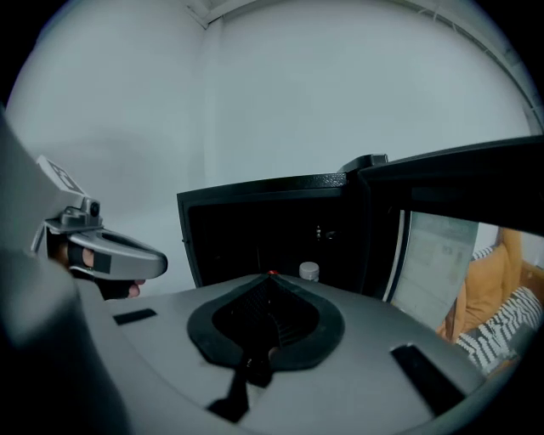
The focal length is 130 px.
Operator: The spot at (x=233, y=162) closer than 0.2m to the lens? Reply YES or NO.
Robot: NO
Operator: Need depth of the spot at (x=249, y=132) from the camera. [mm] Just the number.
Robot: 535
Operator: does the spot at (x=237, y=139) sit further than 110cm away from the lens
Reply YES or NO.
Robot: NO
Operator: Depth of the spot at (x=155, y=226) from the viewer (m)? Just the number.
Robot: 0.453
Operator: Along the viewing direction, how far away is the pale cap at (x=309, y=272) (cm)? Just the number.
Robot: 23.2
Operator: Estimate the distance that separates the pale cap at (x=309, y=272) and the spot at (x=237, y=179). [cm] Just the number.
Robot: 51.1
